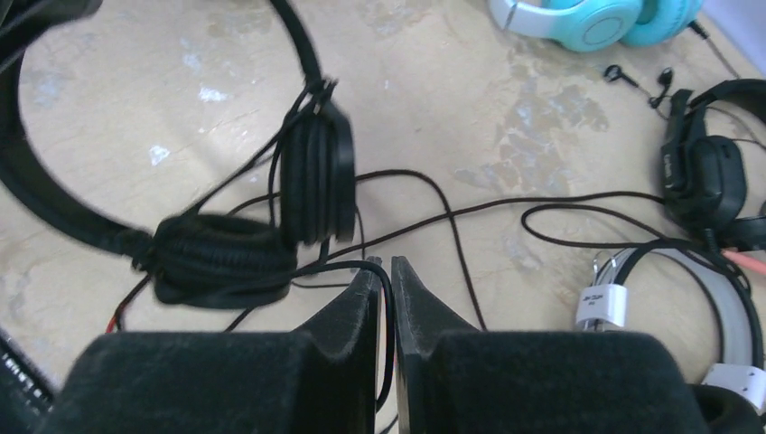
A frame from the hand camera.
Q1. How would the fingertips need to move, in cm along the camera axes x right, y down, z forward, to reach the headset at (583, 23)? Give x, y, z.
A1. (17.4, -19.4, 19.6)

Q2. Using the camera axes x right, y down, z forward, what are the x, y, z coordinates of the black headphones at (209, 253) in cm?
A2. (-8.6, 1.4, 18.5)

Q3. Write the position of the ear cup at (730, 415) relative to the camera as x, y, z, in cm, using the axes x right, y down, z forward.
A3. (25.3, 14.3, 28.9)

